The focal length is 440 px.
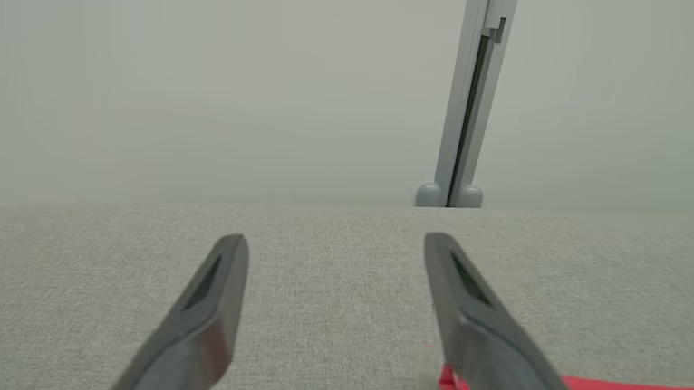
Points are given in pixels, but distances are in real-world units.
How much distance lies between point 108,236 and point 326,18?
0.429 m

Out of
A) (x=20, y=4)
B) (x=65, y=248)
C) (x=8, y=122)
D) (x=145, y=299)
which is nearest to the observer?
(x=145, y=299)

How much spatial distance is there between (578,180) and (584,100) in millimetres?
142

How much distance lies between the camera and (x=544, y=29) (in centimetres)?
64.3

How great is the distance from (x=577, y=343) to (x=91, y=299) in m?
0.303

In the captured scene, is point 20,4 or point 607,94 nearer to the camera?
point 20,4

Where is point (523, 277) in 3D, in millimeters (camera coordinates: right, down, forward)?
(128, 60, 315)

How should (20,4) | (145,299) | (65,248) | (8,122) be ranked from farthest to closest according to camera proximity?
(8,122) → (20,4) → (65,248) → (145,299)

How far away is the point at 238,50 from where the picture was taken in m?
0.641

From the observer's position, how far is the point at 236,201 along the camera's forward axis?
74.4 cm

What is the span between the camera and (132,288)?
28.6 centimetres

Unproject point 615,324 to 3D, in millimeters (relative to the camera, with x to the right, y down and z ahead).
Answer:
(174, 84, 276)

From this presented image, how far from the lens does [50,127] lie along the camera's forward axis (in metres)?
0.674

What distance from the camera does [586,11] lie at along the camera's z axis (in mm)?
633

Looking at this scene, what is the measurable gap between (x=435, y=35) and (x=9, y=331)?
1.973 feet

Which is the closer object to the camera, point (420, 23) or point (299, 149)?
point (420, 23)

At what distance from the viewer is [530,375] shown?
0.219 feet

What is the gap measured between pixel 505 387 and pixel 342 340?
19.5 centimetres

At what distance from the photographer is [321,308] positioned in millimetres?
276

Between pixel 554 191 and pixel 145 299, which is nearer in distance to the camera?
pixel 145 299

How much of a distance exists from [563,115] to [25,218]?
0.723m

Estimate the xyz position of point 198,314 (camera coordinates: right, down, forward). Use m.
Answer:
(-0.026, 0.021, 0.078)

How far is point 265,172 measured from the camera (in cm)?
72.9
